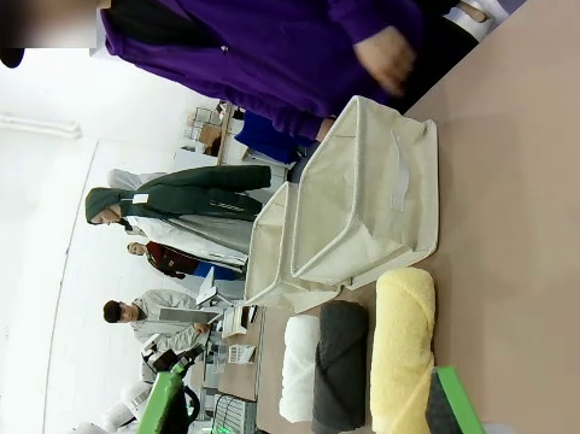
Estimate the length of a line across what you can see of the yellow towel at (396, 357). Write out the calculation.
Real span ≈ 7.6 cm
Endpoints: (373, 357), (433, 358)
Apparent span = sqrt((433 - 373)^2 + (358 - 357)^2) = 60 px
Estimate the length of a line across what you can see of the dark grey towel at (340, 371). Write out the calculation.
Real span ≈ 20.8 cm
Endpoints: (337, 431), (344, 301)
Apparent span = sqrt((344 - 337)^2 + (431 - 301)^2) = 130 px
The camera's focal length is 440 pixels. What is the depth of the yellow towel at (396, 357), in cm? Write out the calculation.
Distance = focal length * real span / apparent span = 440 * 7.6 / 60 = 55.7 cm
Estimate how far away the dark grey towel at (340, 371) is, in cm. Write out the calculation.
Distance = focal length * real span / apparent span = 440 * 20.8 / 130 = 70.4 cm
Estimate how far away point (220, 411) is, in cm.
273.8
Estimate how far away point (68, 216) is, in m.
5.43
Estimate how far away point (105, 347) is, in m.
5.06
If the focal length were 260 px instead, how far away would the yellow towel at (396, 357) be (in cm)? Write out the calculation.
Distance = focal length * real span / apparent span = 260 * 7.6 / 60 = 32.9 cm
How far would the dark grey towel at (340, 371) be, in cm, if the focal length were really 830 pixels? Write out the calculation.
Distance = focal length * real span / apparent span = 830 * 20.8 / 130 = 132.8 cm
